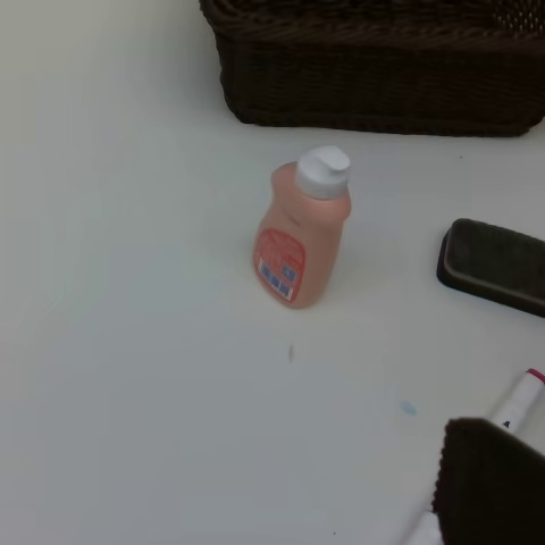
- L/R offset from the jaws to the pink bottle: 59 mm to the right.
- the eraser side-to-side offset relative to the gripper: 192 mm to the right.
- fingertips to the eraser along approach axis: 301 mm.
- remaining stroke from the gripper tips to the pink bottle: 242 mm.
